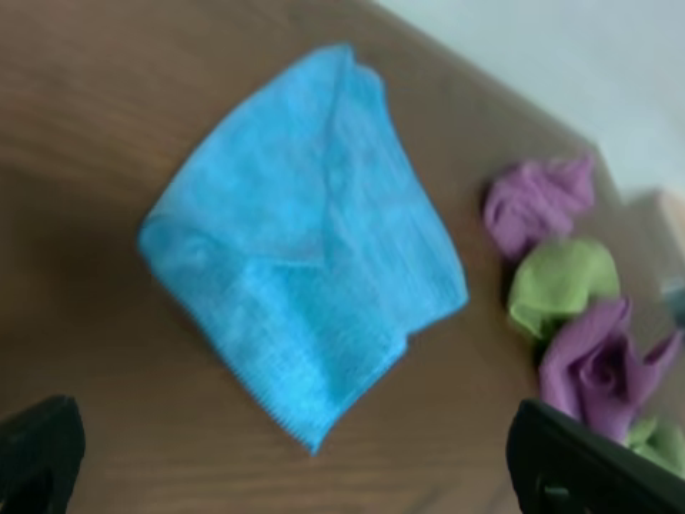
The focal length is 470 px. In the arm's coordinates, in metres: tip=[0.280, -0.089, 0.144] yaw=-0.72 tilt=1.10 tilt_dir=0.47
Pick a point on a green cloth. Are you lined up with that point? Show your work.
Green cloth: at (565, 273)
Going straight down, the gripper lands at: (82, 471)
Offset right in the image ≈ 0.395 m
Offset up in the image ≈ 0.193 m
Image right, in the arm's axes = (cos(yaw), sin(yaw)) = (cos(-0.72), sin(-0.72)) = (0.752, -0.659)
Image up, in the arm's axes = (-sin(yaw), cos(yaw)) = (0.659, 0.752)
Move = offset right × image right + offset up × image up = 0.395 × (0.752, -0.659) + 0.193 × (0.659, 0.752) = (0.424, -0.115) m
Goal = tip + move = (0.280, -0.089) + (0.424, -0.115) = (0.704, -0.204) m
Length of the move = √(0.424² + (-0.115)²) = 0.439 m
Lined up (within 0.02 m)? 0.439 ≥ 0.02, so no
